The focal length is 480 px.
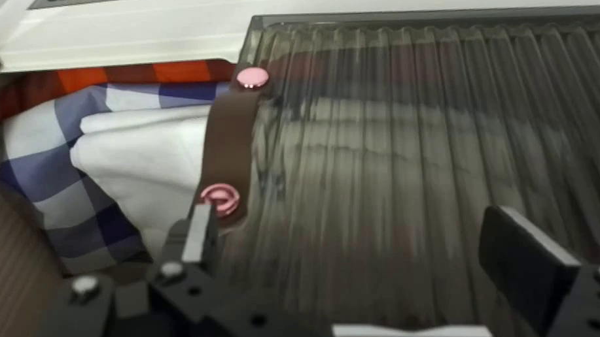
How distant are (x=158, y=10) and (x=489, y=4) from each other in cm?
20.3

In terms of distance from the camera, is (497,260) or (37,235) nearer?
(497,260)

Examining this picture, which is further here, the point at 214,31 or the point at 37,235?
the point at 37,235

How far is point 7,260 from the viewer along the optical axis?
359 millimetres

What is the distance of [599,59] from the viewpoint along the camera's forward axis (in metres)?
0.219

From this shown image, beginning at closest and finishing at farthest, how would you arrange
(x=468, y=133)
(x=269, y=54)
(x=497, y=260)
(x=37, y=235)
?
(x=497, y=260) < (x=468, y=133) < (x=269, y=54) < (x=37, y=235)

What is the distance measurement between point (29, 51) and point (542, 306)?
0.324 meters

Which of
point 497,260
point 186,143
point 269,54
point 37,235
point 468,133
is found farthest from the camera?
point 37,235

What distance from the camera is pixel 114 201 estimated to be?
0.397m

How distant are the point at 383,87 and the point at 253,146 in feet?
0.221

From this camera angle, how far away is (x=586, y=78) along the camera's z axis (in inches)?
8.34

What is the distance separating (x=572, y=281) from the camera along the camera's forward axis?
125 millimetres

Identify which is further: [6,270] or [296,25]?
[6,270]

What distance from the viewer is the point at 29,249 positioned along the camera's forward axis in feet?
1.257

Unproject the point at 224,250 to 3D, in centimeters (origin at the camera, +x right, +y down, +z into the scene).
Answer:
(-2.7, 2.9, 16.8)

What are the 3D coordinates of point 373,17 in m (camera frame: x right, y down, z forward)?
(0.038, -0.080, 0.257)

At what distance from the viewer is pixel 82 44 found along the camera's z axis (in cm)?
30.3

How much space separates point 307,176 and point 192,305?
95 mm

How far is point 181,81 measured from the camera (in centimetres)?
33.3

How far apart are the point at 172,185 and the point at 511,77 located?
23.2cm

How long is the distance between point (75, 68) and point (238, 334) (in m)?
0.305

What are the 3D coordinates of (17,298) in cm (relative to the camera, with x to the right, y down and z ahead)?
(-22.7, 10.5, 36.8)

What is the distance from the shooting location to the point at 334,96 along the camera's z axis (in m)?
0.219
